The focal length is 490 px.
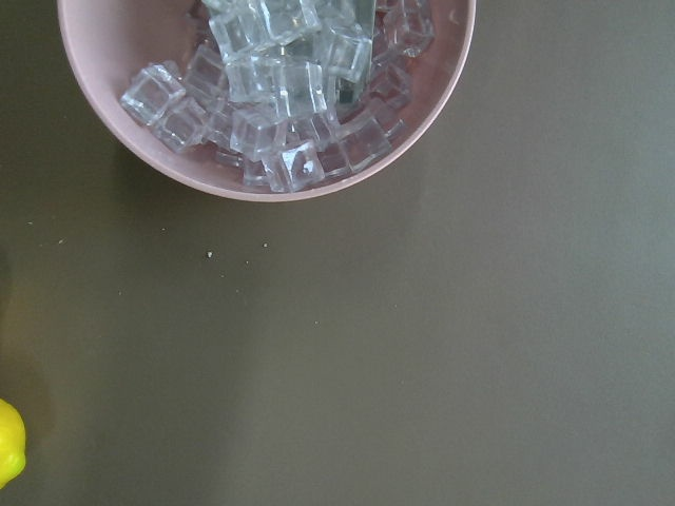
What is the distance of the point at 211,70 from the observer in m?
0.272

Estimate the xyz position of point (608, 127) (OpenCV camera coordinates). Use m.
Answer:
(0.183, -0.084, 0.330)

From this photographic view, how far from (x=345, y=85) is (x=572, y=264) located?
19.7cm

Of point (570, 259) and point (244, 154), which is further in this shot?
point (570, 259)

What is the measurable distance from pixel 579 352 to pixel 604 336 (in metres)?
0.020

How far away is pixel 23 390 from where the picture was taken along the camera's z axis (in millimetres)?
322

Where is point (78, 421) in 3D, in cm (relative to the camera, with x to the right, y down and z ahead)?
(-17.3, 11.3, 32.3)

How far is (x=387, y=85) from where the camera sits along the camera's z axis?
0.930 ft

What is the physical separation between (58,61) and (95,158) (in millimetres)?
70

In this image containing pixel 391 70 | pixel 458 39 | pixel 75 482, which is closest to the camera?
pixel 458 39

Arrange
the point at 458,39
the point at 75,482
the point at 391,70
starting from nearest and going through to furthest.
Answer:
the point at 458,39 < the point at 391,70 < the point at 75,482

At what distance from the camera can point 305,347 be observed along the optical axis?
326mm

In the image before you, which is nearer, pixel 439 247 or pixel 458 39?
pixel 458 39

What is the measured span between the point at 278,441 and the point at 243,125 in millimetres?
206

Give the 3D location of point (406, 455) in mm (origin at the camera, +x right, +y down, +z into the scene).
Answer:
(45, 137, 327)

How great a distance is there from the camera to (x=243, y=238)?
0.326 meters

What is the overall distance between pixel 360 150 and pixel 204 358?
176mm

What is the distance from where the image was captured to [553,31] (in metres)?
0.330

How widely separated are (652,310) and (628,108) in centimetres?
13.9

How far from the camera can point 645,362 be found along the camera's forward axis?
12.97 inches

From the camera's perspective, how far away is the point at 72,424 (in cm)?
32.3

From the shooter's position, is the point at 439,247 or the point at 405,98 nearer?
the point at 405,98

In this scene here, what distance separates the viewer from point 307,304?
326 millimetres
